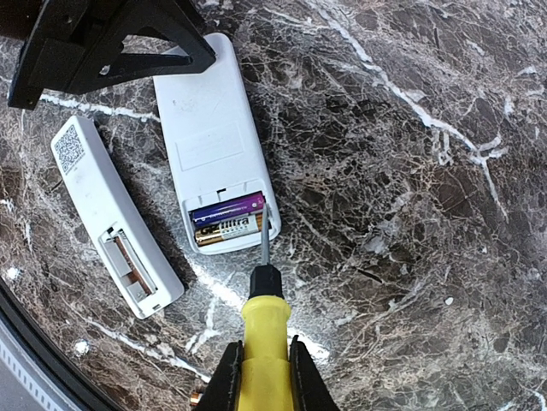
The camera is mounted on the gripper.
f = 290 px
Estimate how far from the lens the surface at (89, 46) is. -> 9.0 centimeters
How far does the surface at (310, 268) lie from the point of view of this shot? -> 17.2 centimeters
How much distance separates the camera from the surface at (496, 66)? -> 14.5 centimeters
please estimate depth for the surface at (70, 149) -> 17.3 centimeters
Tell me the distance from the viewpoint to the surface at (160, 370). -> 19.3 centimeters
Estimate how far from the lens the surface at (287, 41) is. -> 16.8 centimeters
